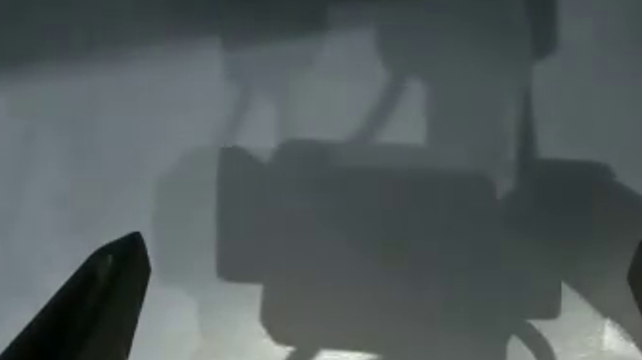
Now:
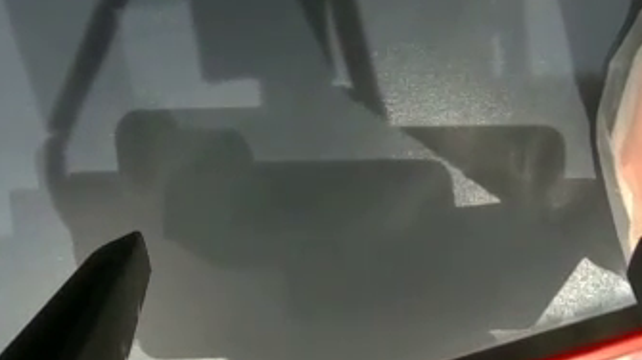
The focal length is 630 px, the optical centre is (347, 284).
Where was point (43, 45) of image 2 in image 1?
[367, 160]
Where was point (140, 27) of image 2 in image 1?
[442, 163]
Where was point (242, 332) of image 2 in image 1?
out of view
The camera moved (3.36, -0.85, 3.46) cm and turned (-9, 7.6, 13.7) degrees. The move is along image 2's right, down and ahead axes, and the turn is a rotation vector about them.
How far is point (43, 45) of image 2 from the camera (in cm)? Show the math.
In image 1: (367, 160)
Lens distortion: small
Without the rotation = (367, 160) rotated by (9, -7.6, -13.7) degrees = (239, 61)
Disparity in x = 239 − 43 = 196 px
Pixels from centre = 239 − 347 = -108 px
Depth = (focal length × move right − pixels from centre × move ahead) / disparity = (630 × 3.36 − (-108) × 3.46) / 196 = (2116.8 − (-373.68)) / 196 = 2490.48 / 196 = 12.7 cm
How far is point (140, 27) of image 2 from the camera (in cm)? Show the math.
In image 1: (442, 163)
Lens distortion: small
Without the rotation = (442, 163) rotated by (9, -7.6, -13.7) degrees = (316, 49)
Disparity in x = 316 − 140 = 176 px
Pixels from centre = 316 − 347 = -31 px
Depth = (focal length × move right − pixels from centre × move ahead) / disparity = (630 × 3.36 − (-31) × 3.46) / 176 = (2116.8 − (-107.26)) / 176 = 2224.06 / 176 = 12.6 cm
